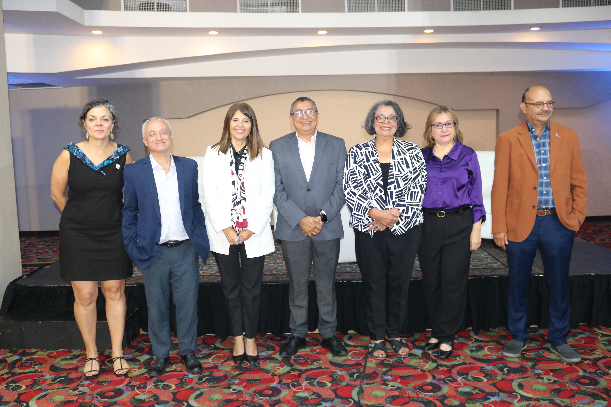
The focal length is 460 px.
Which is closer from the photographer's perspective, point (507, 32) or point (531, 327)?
point (531, 327)

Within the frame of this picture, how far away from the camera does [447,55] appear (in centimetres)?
688

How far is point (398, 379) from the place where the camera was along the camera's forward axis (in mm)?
2408

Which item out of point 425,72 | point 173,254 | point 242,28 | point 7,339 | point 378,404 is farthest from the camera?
point 425,72

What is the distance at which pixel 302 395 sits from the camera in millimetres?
2619

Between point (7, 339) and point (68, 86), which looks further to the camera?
point (68, 86)

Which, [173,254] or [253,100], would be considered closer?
[173,254]

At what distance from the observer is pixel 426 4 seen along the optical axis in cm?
580

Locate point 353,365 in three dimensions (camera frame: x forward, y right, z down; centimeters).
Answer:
(296, 30, 103)

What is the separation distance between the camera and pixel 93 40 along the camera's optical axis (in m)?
6.15

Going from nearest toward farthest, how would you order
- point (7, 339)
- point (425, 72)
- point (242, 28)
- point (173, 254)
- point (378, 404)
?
point (378, 404), point (173, 254), point (7, 339), point (242, 28), point (425, 72)

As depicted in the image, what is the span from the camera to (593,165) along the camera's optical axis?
301 inches

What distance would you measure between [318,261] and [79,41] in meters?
5.07

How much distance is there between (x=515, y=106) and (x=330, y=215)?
550cm

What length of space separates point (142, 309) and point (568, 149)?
3167mm

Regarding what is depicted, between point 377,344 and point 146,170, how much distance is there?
1.78m

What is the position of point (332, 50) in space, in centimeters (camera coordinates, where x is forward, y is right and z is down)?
(684, 40, -226)

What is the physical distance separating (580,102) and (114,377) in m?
7.56

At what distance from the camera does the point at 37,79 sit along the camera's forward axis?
6656mm

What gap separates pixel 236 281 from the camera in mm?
2859

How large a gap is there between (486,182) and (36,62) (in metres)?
5.81

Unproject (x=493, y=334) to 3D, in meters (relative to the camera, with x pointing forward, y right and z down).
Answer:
(3.40, 1.37, 0.96)

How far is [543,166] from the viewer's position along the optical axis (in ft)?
9.32
